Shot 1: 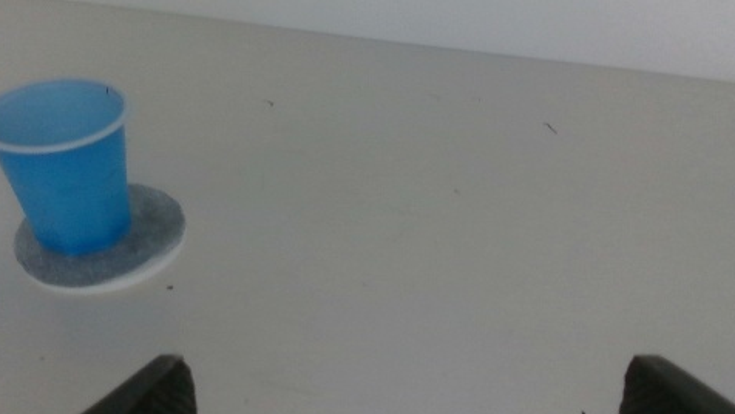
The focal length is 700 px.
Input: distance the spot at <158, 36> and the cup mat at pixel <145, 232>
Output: around 277 millimetres
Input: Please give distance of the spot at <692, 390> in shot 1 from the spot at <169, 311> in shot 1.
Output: around 308 millimetres
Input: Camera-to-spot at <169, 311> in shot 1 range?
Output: around 367 millimetres
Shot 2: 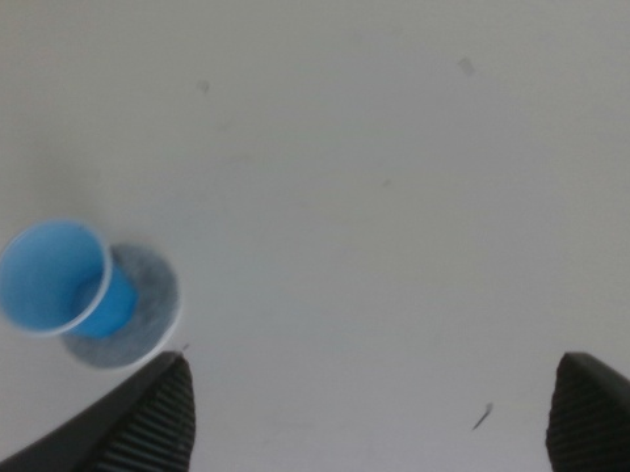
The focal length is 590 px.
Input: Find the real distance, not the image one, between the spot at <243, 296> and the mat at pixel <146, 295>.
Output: around 73 millimetres
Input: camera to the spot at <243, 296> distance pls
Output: around 455 millimetres
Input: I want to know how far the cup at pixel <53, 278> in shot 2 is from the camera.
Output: around 417 millimetres
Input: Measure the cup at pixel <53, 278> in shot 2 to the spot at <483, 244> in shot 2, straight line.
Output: around 311 millimetres
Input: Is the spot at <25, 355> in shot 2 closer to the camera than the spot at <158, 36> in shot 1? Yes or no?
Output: yes
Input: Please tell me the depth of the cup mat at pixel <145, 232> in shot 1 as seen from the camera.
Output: around 407 millimetres
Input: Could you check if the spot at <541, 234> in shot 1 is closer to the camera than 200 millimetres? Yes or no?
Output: no
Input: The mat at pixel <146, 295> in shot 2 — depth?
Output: around 457 millimetres
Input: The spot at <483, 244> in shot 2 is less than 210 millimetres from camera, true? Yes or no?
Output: no
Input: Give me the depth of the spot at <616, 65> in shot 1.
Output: around 610 millimetres
